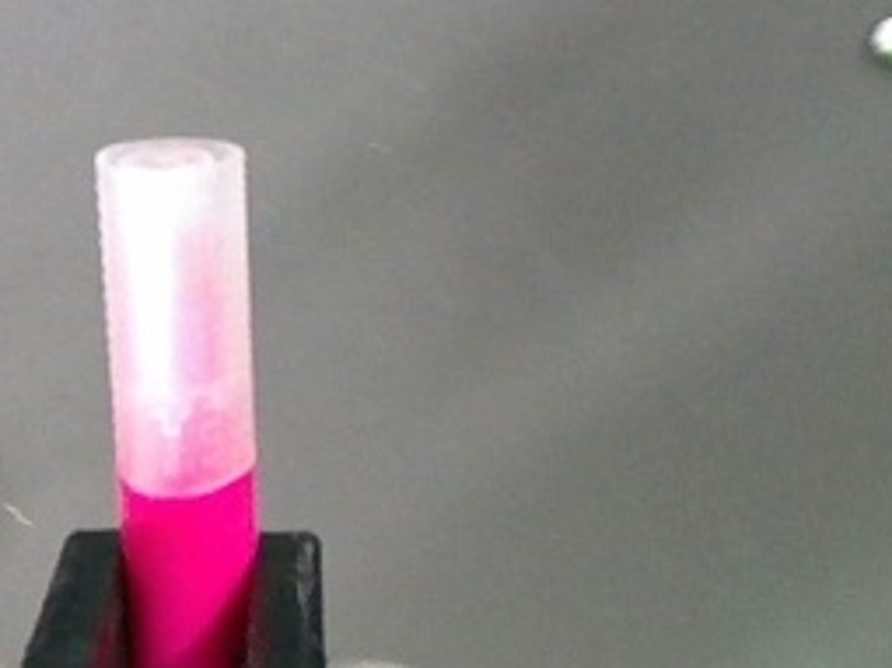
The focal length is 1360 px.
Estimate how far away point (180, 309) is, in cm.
14.6
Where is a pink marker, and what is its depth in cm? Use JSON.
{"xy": [173, 194], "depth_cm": 14.5}
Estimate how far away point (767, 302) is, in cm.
56.9
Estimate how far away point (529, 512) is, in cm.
57.6
